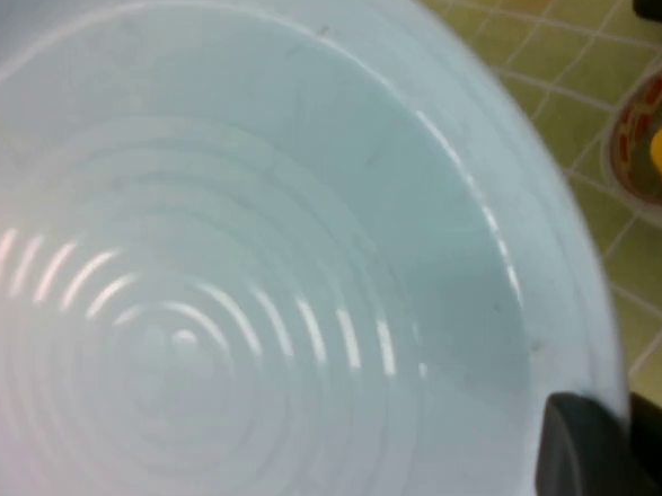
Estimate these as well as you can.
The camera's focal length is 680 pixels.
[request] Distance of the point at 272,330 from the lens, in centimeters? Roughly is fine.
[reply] In this image, the depth of the point at 272,330 is roughly 15cm.
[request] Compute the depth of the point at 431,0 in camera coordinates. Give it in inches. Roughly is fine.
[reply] The point at 431,0 lies at roughly 21in from the camera.
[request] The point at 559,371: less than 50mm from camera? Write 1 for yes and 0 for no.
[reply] 0
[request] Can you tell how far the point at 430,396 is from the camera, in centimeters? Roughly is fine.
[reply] The distance between the lens and the point at 430,396 is 14cm.
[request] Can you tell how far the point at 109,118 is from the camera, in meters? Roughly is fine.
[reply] The range from the camera to the point at 109,118 is 0.16m.
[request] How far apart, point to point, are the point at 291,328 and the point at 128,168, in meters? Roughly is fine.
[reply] Measured point to point, the point at 291,328 and the point at 128,168 are 0.05m apart.
